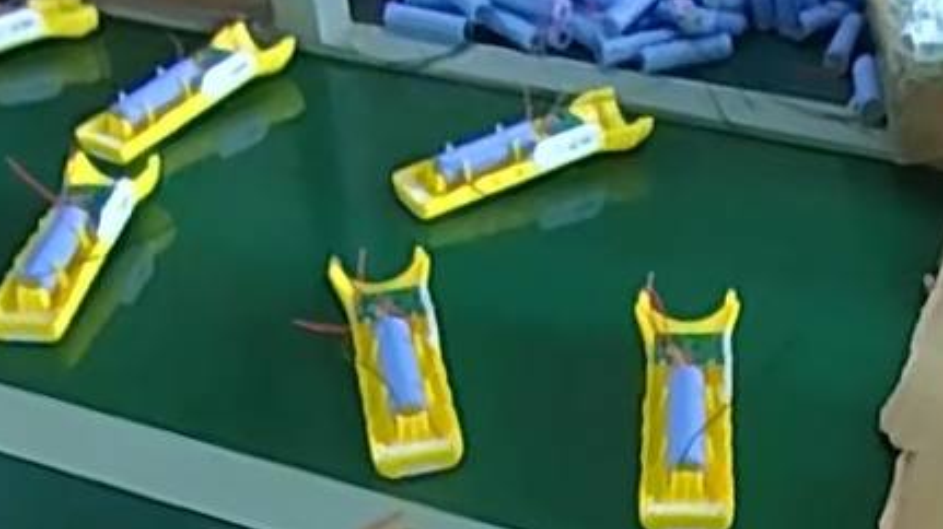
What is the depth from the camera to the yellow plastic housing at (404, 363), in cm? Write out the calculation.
Opposite edges: (416, 245), (457, 467)
Actual span across the line of sight ≈ 11.6 cm
Apparent span = √((457 − 416)² + (467 − 245)²) = 226 px
Focal length ≈ 1430 px
Depth = focal length × actual span ÷ apparent span = 1430 × 11.6 ÷ 226 = 73.4 cm
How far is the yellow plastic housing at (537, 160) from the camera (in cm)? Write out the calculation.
Opposite edges: (401, 204), (648, 115)
Actual span across the line of sight ≈ 16.4 cm
Apparent span = √((648 − 401)² + (204 − 115)²) = 263 px
Depth = focal length × actual span ÷ apparent span = 1430 × 16.4 ÷ 263 = 89.2 cm
